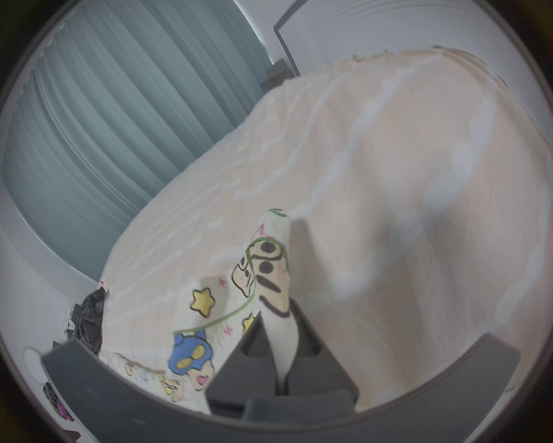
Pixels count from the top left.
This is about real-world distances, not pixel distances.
- Can you measure the spot at column 140, row 264 to the spot at column 190, row 152?
- About 106.7 cm, straight-line.
- What distance separates the spot at column 259, row 188 from the camera?
- Estimated at 19.2 cm.
- How far are the spot at column 259, row 188 and the spot at column 290, row 91 from each other?
- Roughly 21.7 cm.
- For my depth test, please say which of the spot at column 140, row 264 and the spot at column 190, row 152 is the farther object.
- Farther: the spot at column 190, row 152
- the depth at the spot at column 290, row 91?
- Estimated at 23.1 cm.
- From where this photo was taken, how far away is the spot at column 370, row 152?
- Depth: 9.0 cm.
